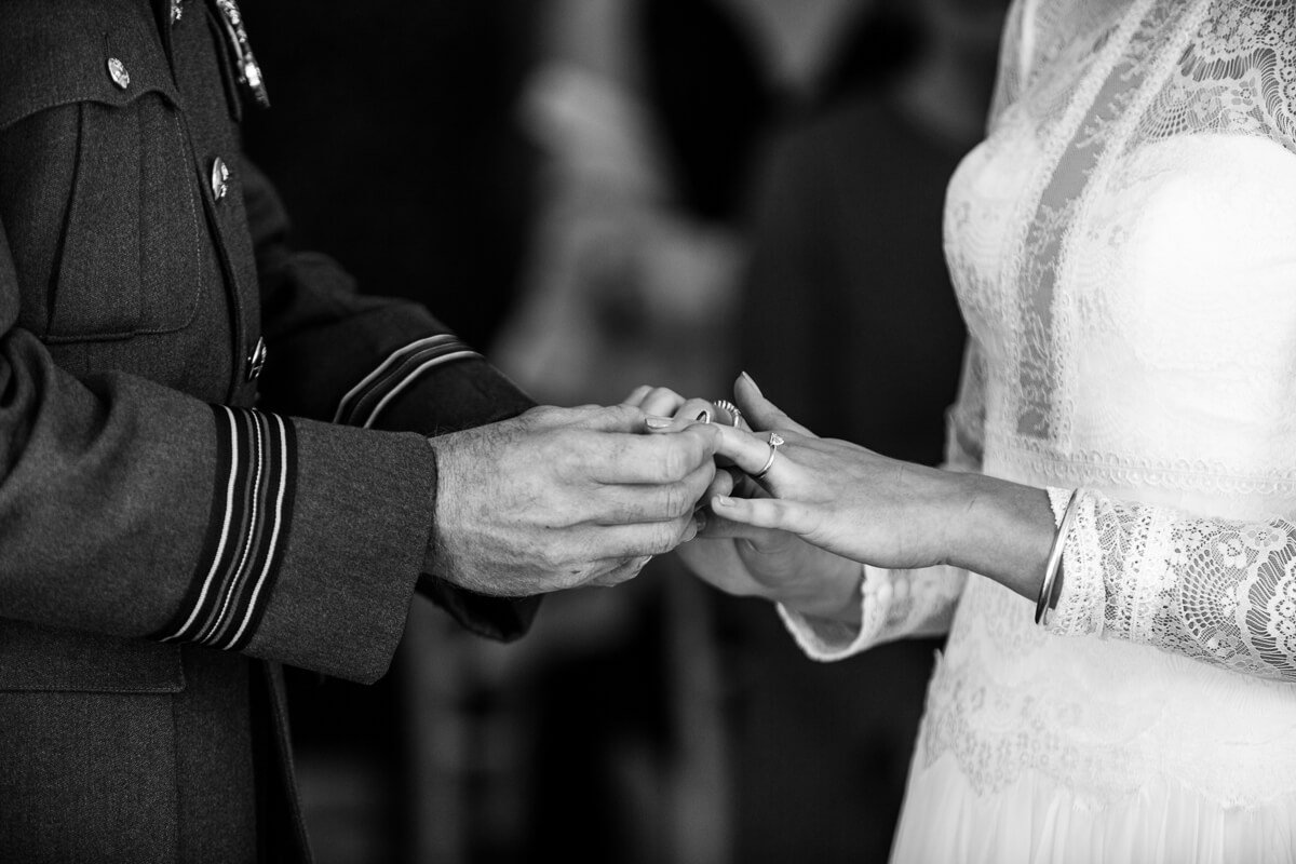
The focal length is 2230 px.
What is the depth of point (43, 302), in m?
1.104
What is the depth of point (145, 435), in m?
1.062
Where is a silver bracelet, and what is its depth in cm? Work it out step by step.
Position in the image: (1055, 561)
Endpoints: (1037, 623), (1076, 489)
Apparent size = sqrt((1076 - 1037)**2 + (623 - 489)**2) = 140 px
Physical size ~ 7.1 cm
Distance = focal length * physical size / apparent size = 2230 * 7.1 / 140 = 113.1 cm
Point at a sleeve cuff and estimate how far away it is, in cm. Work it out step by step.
Position in the image: (310, 543)
Endpoints: (264, 655), (356, 432)
Apparent size = sqrt((356 - 264)**2 + (655 - 432)**2) = 241 px
Physical size ~ 11.9 cm
Distance = focal length * physical size / apparent size = 2230 * 11.9 / 241 = 110.1 cm
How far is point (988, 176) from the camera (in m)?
1.278
